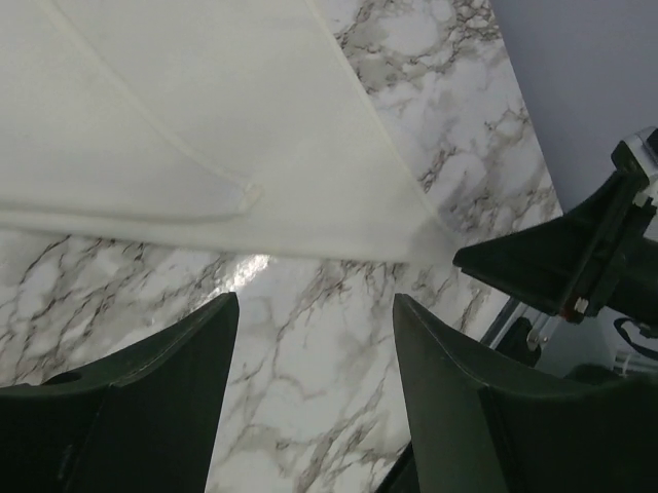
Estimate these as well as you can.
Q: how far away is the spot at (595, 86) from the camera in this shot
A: 0.469 m
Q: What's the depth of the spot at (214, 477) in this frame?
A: 0.296 m
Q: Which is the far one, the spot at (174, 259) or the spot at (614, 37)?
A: the spot at (614, 37)
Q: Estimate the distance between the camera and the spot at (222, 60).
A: 0.285 m
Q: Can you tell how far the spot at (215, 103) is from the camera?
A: 0.284 m
